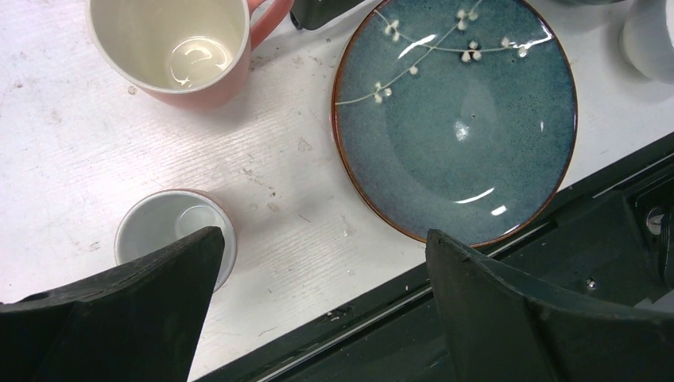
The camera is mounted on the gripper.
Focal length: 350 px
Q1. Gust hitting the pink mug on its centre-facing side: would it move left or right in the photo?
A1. left

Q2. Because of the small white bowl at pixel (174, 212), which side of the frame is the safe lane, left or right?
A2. right

